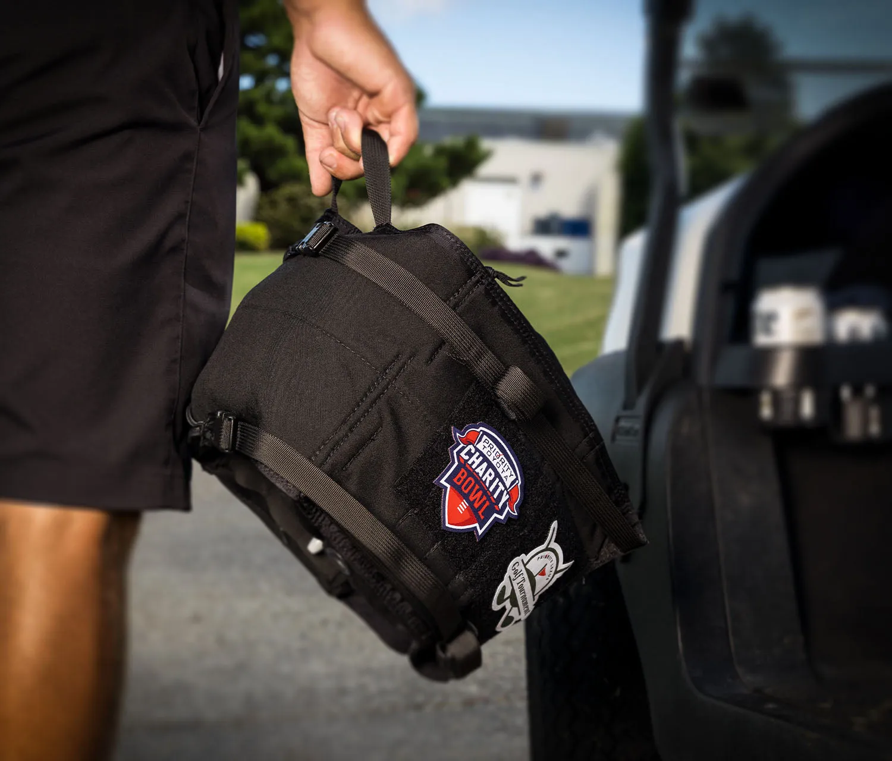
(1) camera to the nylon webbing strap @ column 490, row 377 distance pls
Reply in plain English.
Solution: Maybe 111.8 cm.
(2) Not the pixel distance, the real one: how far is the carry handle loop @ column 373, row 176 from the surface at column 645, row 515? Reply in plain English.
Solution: They're about 34.3 cm apart.
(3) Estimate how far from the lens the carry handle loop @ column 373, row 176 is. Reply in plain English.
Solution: 119.3 cm.
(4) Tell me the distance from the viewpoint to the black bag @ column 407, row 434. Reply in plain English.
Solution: About 111.2 cm from the camera.
